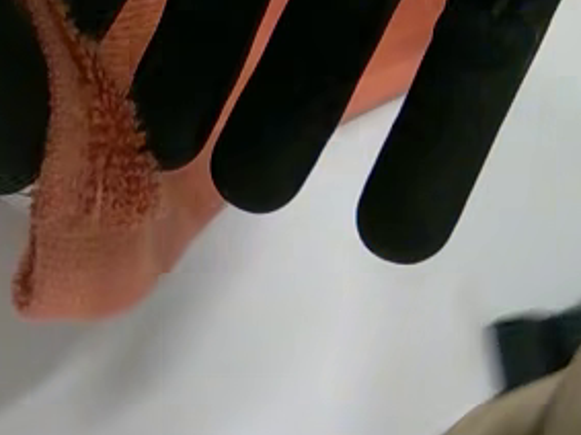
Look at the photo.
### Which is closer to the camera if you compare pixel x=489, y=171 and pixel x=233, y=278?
Pixel x=233, y=278.

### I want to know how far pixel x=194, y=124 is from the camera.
Approximately 0.137 meters.

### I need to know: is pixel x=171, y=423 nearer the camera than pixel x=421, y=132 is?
No.

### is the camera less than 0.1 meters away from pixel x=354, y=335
No.

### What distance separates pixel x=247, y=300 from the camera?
Approximately 0.249 meters.

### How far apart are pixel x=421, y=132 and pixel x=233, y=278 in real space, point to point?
Approximately 0.134 meters.

